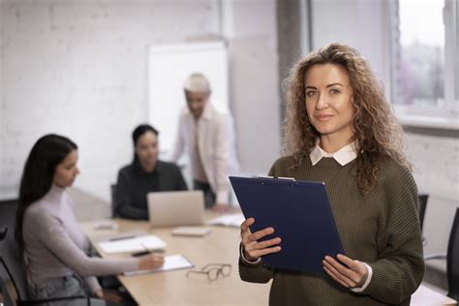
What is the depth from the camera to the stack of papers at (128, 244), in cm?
337.9
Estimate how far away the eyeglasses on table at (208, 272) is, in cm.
287.3
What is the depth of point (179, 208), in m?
3.803
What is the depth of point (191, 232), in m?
3.654
